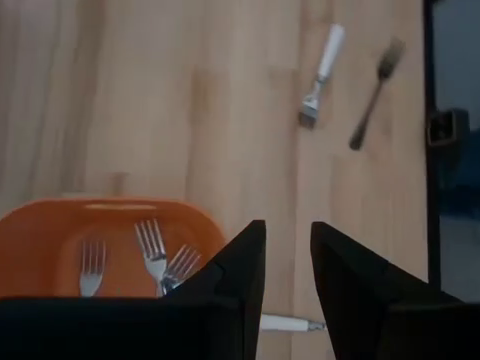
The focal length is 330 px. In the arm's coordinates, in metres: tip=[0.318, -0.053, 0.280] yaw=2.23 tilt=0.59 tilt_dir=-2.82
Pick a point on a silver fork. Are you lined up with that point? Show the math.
Silver fork: at (185, 260)
Going straight down, the gripper lands at: (221, 247)
Gap right in the picture ~ -0.042 m
Gap up in the picture ~ -0.015 m
Picture right, in the arm's axes = (cos(yaw), sin(yaw)) = (cos(2.23), sin(2.23)) = (-0.612, 0.790)
Picture up, in the arm's axes = (-sin(yaw), cos(yaw)) = (-0.790, -0.612)
Move = gap right * picture right + gap up * picture up = -0.042 * (-0.612, 0.790) + (-0.015) * (-0.790, -0.612) = (0.038, -0.024) m
Goal = tip + move = (0.318, -0.053) + (0.038, -0.024) = (0.356, -0.077) m
Distance to move = sqrt(0.038**2 + (-0.024)**2) = 0.045 m
Lined up (within 0.02 m)? 0.045 >= 0.02, so no
